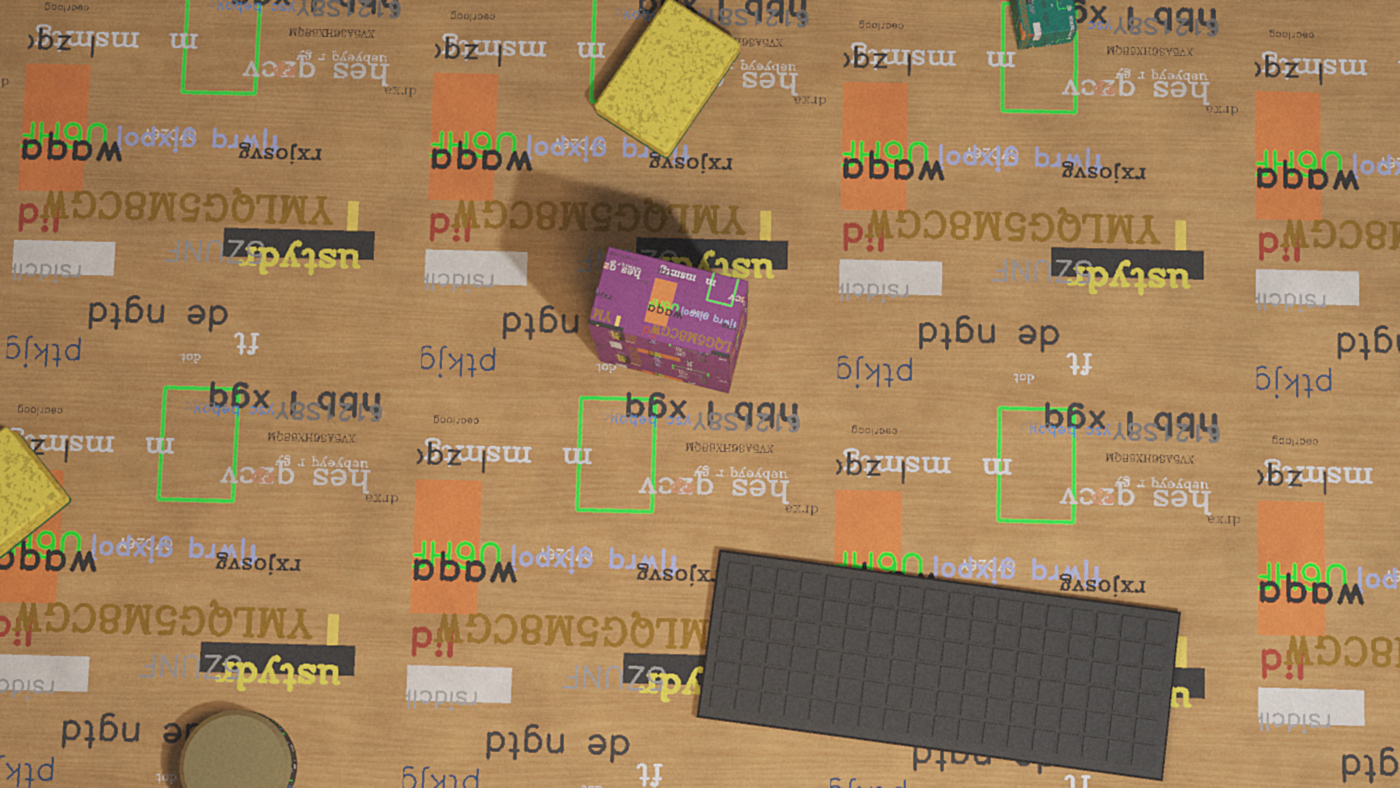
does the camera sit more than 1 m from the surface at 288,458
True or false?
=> True.
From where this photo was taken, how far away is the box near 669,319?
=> Looks like 1.81 m.
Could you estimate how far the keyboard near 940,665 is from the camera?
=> I'd say 1.92 m.
